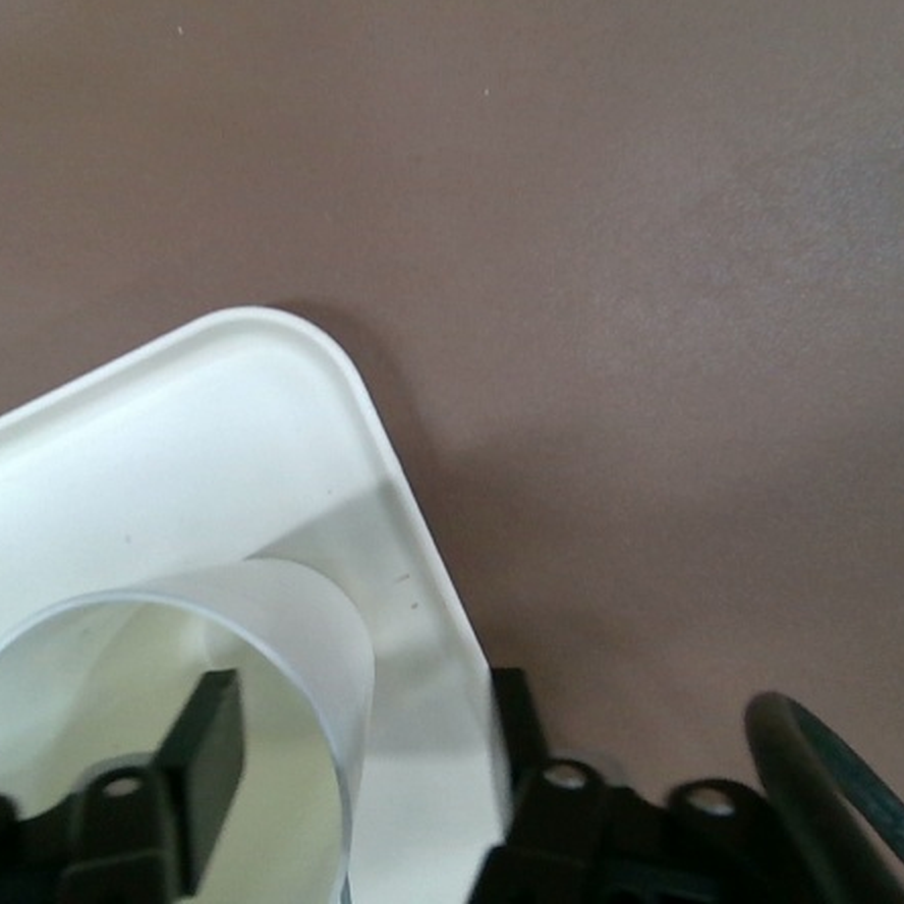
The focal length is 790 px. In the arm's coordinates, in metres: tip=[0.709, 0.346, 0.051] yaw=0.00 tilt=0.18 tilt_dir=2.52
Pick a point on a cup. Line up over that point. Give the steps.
Cup: pixel (288, 617)
Spot straight below the gripper: (362, 705)
Gap right in the image ≈ -0.015 m
Gap up in the image ≈ 0.018 m
Image right, in the arm's axes = (cos(yaw), sin(yaw)) = (cos(0.00), sin(0.00)) = (1.000, 0.000)
Image up, in the arm's axes = (-sin(yaw), cos(yaw)) = (0.000, 1.000)
Move = gap right × image right + gap up × image up = -0.015 × (1.000, 0.000) + 0.018 × (0.000, 1.000) = (-0.015, 0.018) m
Target = tip + move = (0.709, 0.346) + (-0.015, 0.018) = (0.694, 0.364) m
Distance to move = √((-0.015)² + 0.018²) = 0.023 m
Lined up before the move (within 0.02 m)? 0.023 ≥ 0.02, so no
